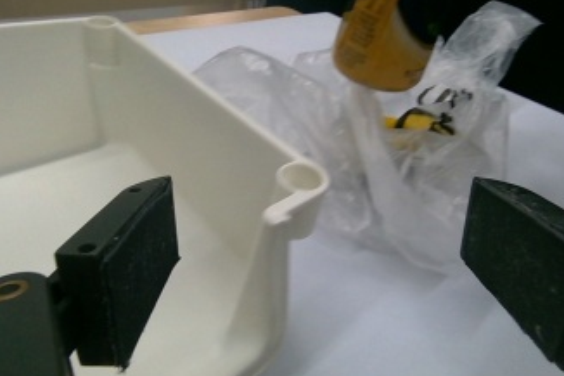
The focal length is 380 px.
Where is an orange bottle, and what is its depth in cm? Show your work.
Position in the image: (379, 56)
Endpoints: (344, 21), (429, 50)
Apparent size = √((429 − 344)² + (50 − 21)²) = 90 px
Physical size ≈ 5.3 cm
Depth = focal length × physical size / apparent size = 380 × 5.3 / 90 = 22.4 cm
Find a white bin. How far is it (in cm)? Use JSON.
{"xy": [59, 116], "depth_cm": 23.6}
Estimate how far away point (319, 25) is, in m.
0.53
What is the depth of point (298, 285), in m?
0.20
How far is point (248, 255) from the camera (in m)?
0.19
